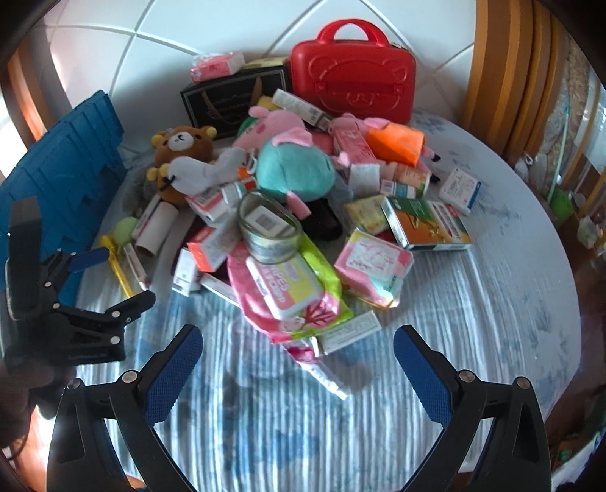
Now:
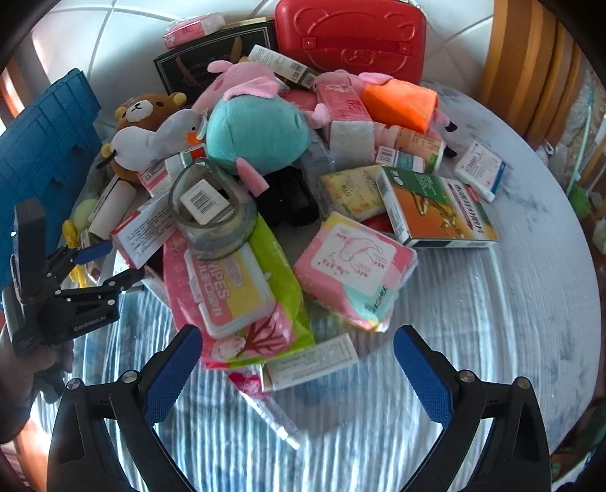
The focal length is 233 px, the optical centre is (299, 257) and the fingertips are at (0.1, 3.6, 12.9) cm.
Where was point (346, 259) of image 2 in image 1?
[368, 259]
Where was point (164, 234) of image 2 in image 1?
[230, 246]
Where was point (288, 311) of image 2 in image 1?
[335, 295]
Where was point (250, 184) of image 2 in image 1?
[297, 210]
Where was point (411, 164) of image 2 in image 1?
[405, 192]
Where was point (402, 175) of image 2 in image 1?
[400, 202]
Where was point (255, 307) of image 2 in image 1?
[309, 295]
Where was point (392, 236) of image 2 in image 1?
[396, 244]
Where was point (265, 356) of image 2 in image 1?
[320, 327]
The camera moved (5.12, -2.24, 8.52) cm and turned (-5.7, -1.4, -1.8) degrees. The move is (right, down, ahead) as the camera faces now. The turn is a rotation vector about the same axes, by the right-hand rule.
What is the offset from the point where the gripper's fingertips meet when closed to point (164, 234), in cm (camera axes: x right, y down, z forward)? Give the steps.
Match in image 1: (230, 246)
Lens distortion: too large to triangulate
Depth ≈ 19.5 cm
Right of the camera ≈ -12.9 cm
Down from the camera ≈ -2.2 cm
Offset = (right, down, depth) − fingertips = (-12.9, -2.2, 19.5) − (0.1, 3.6, 12.9) = (-13.0, -5.8, 6.6) cm
Between the fingers? no
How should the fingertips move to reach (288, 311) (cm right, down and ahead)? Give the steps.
Match in image 1: (335, 295)
Lens distortion: small
Corrected for the turn = (335, 295) rotated by (5.7, 1.4, 1.8) degrees = (340, 273)
Parallax in x = 340 − 288 = 52 px
Pixels from centre = 340 − 299 = 41 px
Depth = (focal length × move right − pixels from centre × move ahead) ÷ parallax = (233 × 5.12 − 41 × 8.52) ÷ 52 = (1192.96 − 349.32) ÷ 52 = 843.64 ÷ 52 = 16.2 cm
Right of the camera = (x − centre x) × depth ÷ focal length = (288 − 299) × 16.2 ÷ 233 = -0.8 cm
Down from the camera = (y − centre y) × depth ÷ focal length = (311 − 257) × 16.2 ÷ 233 = 3.8 cm
Offset = (right, down, depth) − fingertips = (-0.8, 3.8, 16.2) − (0.1, 3.6, 12.9) = (-0.9, 0.2, 3.3) cm
Between the fingers? no
